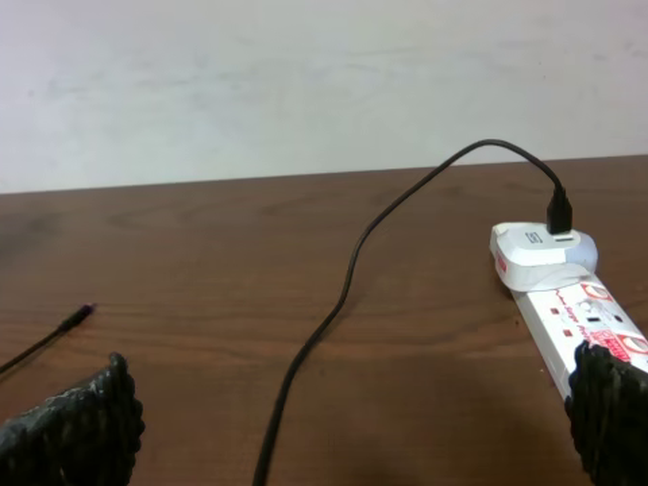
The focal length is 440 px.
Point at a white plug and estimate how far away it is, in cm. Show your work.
Pixel: (544, 261)
Opposite edges: (544, 224), (544, 289)
Size in the image = 289 - 224 = 65 px
Physical size ~ 5.1 cm
Depth = focal length * physical size / size in the image = 440 * 5.1 / 65 = 34.5 cm
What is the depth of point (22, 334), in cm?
37.3
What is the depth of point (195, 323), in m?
0.368
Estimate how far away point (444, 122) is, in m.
0.562
